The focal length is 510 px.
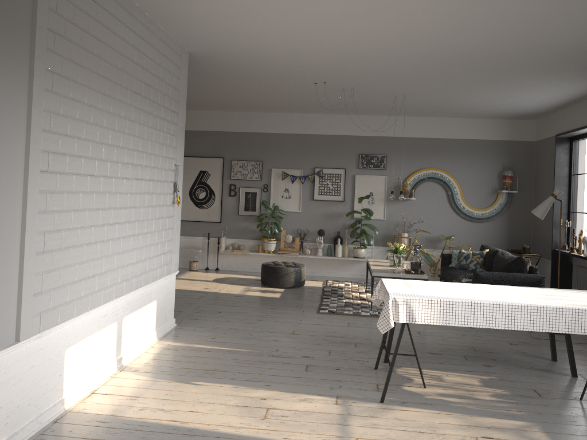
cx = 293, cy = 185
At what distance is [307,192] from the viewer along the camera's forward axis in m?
9.45

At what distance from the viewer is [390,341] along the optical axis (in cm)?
459

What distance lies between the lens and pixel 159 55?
471 centimetres

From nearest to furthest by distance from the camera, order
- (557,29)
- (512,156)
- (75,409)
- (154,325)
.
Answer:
(75,409) → (557,29) → (154,325) → (512,156)

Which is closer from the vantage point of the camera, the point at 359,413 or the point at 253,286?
the point at 359,413

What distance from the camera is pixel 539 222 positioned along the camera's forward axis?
8.74m

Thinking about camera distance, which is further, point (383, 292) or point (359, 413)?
point (383, 292)

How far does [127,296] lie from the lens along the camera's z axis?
14.0ft

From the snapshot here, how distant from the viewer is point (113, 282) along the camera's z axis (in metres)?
3.97

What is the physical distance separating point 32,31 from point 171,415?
2.52 meters

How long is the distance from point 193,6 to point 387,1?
5.15 feet

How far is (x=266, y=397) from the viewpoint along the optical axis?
369 centimetres

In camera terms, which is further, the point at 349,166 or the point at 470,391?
the point at 349,166

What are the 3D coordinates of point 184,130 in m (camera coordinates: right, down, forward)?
(-1.19, -0.59, 5.53)

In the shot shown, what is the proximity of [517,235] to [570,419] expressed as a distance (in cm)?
594

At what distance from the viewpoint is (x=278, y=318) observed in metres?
6.05

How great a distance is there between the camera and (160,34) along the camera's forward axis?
4.72 metres

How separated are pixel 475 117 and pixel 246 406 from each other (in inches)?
282

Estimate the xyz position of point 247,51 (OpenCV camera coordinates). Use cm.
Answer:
(-50, -144, 546)

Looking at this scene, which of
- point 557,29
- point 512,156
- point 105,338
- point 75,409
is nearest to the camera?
point 75,409

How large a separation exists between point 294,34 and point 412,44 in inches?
45.8

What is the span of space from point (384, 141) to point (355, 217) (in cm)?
151

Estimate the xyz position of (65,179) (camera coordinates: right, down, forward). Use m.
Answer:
(-1.45, -0.04, 3.22)
